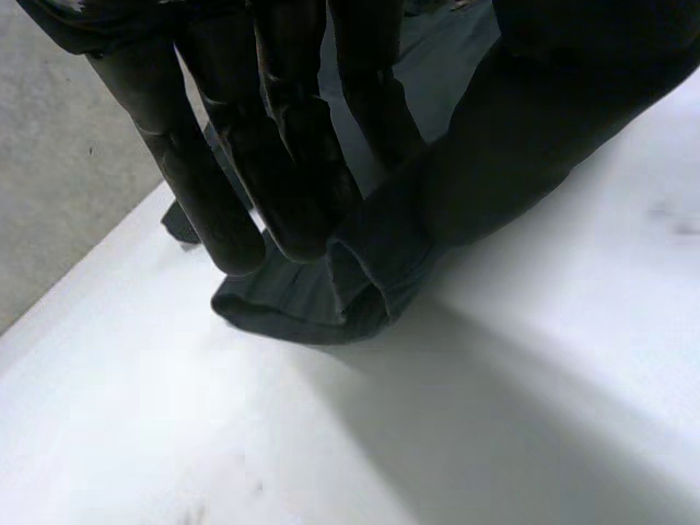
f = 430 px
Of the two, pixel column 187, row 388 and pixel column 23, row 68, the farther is pixel column 23, row 68.
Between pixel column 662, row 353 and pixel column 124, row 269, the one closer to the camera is pixel column 662, row 353.
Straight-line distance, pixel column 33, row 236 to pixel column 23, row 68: 0.23 m.
